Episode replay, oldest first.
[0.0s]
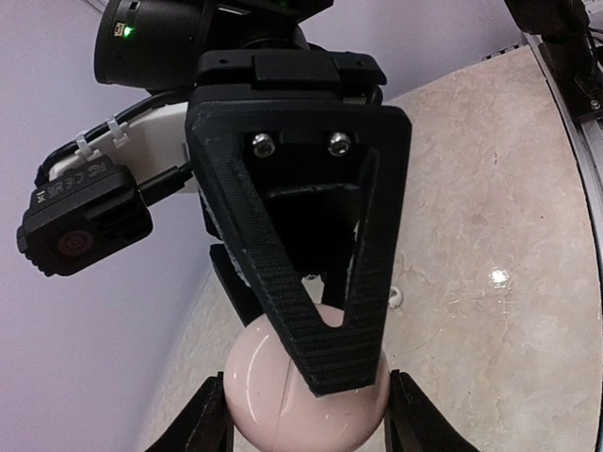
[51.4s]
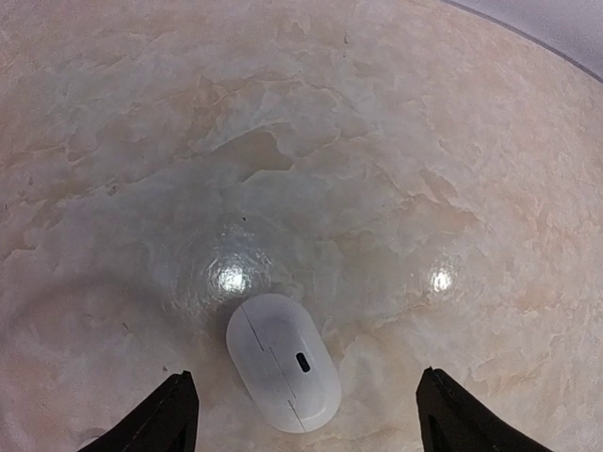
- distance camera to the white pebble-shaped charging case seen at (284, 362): 130 millimeters
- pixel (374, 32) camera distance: 218 millimeters
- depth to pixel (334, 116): 191 millimeters
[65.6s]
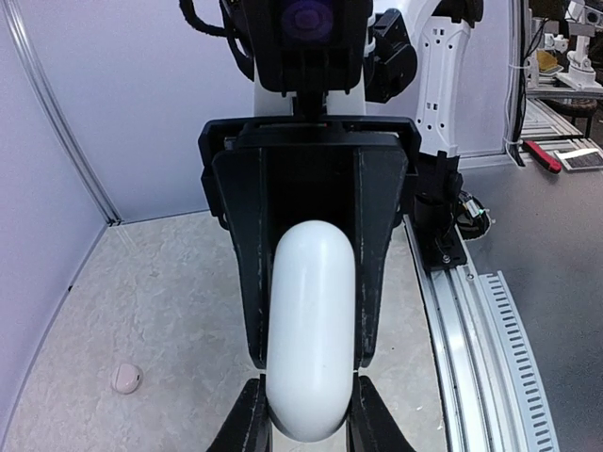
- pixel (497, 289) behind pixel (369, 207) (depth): 300 millimeters
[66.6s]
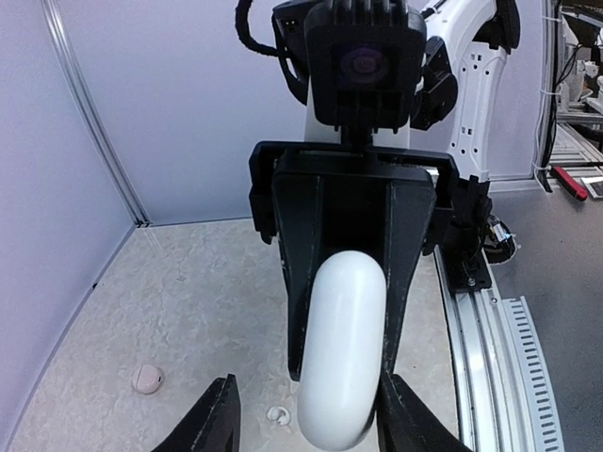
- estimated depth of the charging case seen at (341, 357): 86 millimeters
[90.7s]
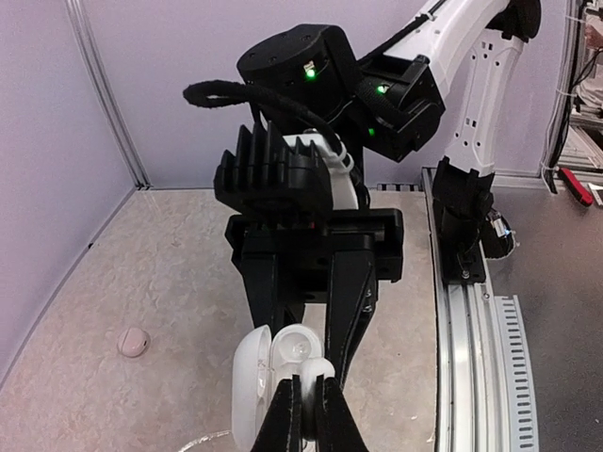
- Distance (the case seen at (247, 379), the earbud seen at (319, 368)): 45 millimeters
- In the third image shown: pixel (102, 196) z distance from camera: 781 millimeters
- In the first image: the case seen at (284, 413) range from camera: 77 millimeters
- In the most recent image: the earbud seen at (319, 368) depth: 99 millimeters
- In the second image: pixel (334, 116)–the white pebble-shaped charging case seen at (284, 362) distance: 139 millimeters
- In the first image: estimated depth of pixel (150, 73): 154 millimeters
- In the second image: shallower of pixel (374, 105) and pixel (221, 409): pixel (221, 409)
